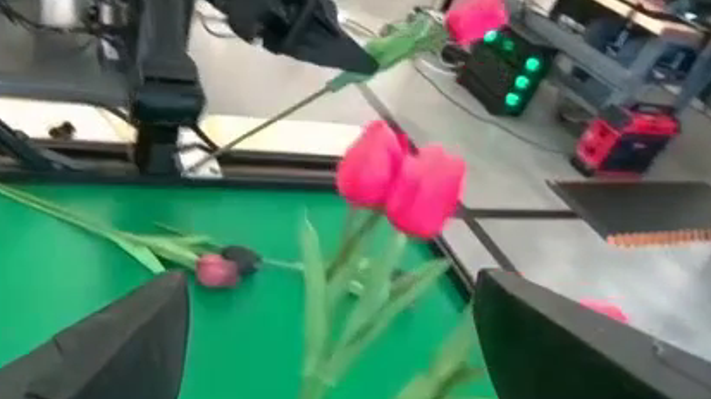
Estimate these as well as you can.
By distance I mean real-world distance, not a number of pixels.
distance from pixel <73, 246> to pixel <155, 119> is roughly 0.17 m
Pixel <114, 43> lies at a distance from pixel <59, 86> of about 0.40 m.
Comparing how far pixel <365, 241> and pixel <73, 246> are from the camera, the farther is pixel <73, 246>.
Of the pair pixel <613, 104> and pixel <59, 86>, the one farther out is pixel <613, 104>.
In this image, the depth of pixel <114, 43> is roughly 2.30 m.
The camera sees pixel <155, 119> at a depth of 0.62 m.
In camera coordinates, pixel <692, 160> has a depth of 3.86 m.
